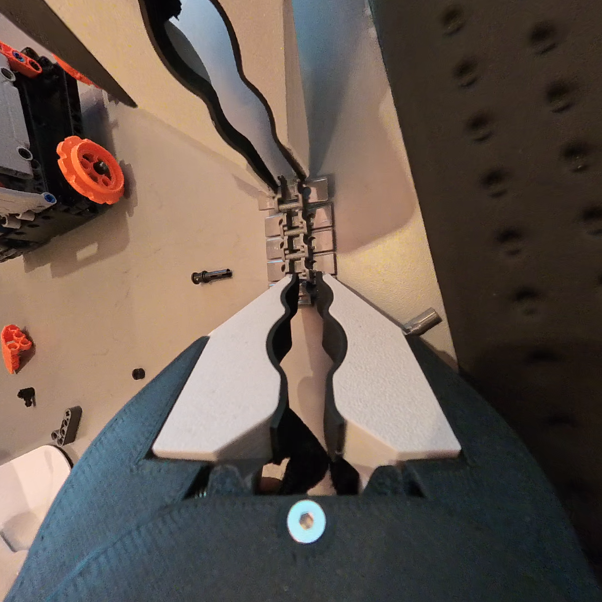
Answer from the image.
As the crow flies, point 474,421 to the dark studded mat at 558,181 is 0.089 m.
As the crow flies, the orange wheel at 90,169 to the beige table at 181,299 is 0.097 m.
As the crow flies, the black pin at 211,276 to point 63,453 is 0.200 m.
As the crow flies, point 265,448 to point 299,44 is 0.194 m.
